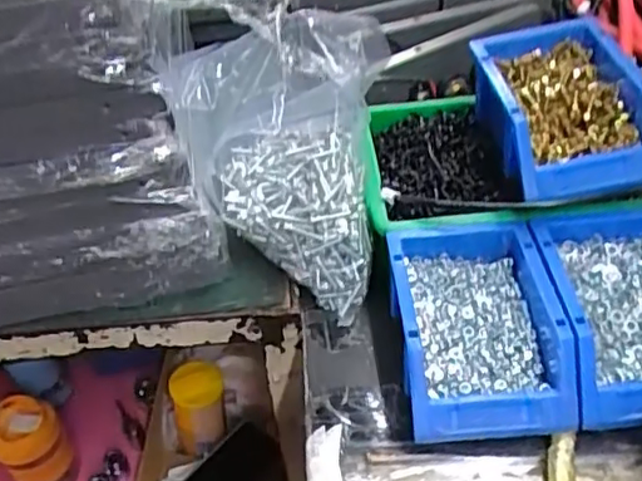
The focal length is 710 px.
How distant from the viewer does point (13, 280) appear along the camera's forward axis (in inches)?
21.56

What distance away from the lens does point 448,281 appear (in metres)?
0.54

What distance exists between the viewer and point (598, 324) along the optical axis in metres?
0.49

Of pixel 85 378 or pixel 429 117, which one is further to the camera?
pixel 85 378

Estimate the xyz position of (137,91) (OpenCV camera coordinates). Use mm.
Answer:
(-121, -98, 464)

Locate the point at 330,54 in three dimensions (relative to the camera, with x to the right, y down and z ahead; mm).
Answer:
(7, -144, 552)

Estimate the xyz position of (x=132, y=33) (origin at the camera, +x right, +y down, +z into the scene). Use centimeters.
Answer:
(-11.7, -12.8, 43.8)

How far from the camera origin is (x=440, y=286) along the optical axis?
540mm

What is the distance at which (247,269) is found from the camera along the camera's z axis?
2.006ft

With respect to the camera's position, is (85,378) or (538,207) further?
(85,378)

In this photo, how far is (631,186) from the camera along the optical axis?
52.3 centimetres

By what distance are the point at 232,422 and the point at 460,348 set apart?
0.52m

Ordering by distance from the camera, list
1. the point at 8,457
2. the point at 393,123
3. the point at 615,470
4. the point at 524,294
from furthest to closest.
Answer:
the point at 8,457 → the point at 393,123 → the point at 524,294 → the point at 615,470

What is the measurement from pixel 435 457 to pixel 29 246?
0.33 meters

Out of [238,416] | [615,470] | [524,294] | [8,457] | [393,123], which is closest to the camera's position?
[615,470]

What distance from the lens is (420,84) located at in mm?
720

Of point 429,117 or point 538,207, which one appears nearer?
point 538,207

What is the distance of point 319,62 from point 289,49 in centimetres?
2.7

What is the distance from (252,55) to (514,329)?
28.2cm

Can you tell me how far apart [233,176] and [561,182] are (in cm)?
26.8

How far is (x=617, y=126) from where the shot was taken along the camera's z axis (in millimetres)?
542

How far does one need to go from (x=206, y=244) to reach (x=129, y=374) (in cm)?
51.4

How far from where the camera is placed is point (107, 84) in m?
0.46
